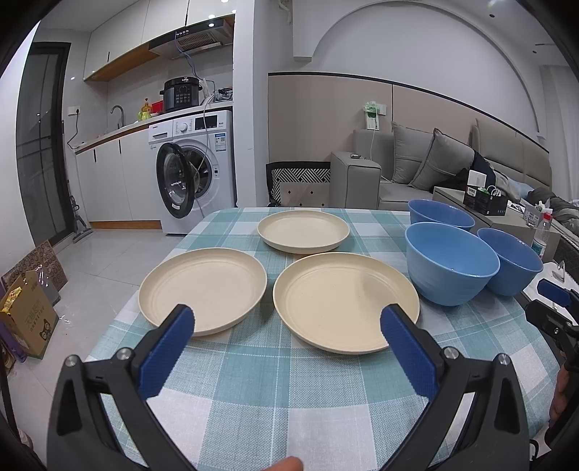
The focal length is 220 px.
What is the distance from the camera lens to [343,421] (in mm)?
148

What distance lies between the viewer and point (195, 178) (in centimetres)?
125.8

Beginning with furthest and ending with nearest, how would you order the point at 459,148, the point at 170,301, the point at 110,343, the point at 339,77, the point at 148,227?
the point at 148,227, the point at 339,77, the point at 459,148, the point at 170,301, the point at 110,343

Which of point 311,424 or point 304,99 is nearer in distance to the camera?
point 311,424

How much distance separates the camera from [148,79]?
1.467 metres

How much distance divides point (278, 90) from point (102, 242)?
197.3 cm

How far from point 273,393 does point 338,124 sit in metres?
1.841

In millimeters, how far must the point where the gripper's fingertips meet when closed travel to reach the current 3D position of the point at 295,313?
154

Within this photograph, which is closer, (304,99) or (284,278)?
(284,278)

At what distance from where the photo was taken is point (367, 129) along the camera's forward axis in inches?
60.34

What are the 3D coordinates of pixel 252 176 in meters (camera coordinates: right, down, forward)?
(-0.220, -0.402, 1.343)

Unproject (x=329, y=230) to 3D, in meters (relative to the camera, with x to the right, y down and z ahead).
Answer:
(0.094, -0.023, 0.501)

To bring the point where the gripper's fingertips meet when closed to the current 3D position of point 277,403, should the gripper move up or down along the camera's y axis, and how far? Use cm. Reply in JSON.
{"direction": "down", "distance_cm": 12.0}

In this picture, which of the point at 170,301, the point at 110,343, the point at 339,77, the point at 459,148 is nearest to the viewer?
the point at 110,343

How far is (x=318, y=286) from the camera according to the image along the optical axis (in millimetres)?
322

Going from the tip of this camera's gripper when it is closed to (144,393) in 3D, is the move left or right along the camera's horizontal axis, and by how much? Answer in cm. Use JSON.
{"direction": "left", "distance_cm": 5.0}

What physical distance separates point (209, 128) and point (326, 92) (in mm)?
990

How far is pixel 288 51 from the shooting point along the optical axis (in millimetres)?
1368

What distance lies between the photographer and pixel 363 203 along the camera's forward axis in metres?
1.116

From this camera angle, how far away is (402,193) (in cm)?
120.4

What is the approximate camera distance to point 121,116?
5.311 ft

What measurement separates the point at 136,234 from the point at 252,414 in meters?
1.893

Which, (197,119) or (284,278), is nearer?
(284,278)

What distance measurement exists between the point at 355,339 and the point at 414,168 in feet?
5.103

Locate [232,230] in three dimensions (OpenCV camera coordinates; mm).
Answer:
(-132, -24, 522)

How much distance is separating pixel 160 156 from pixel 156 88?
1.128 metres

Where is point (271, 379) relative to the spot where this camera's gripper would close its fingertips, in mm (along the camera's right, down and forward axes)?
(-17, 107, 65)
